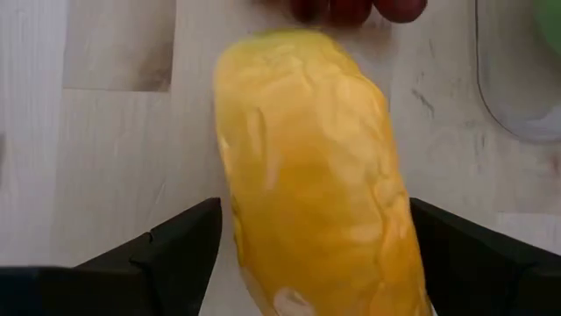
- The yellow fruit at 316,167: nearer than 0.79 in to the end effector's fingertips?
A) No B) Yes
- A) No
